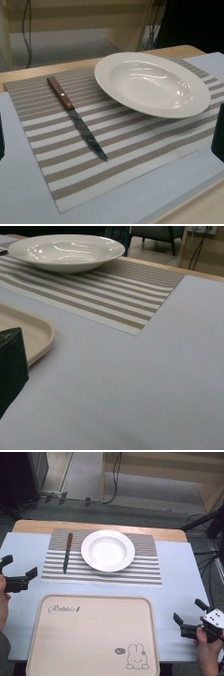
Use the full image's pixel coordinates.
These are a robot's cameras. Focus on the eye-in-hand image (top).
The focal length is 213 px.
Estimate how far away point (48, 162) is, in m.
0.273
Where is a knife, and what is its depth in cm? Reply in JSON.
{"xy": [75, 117], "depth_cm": 34.0}
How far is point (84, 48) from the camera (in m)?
2.108
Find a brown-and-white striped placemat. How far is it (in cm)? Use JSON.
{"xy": [112, 151], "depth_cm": 30.0}
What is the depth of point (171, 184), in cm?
27.0
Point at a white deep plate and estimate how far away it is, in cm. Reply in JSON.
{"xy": [152, 82], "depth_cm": 44.2}
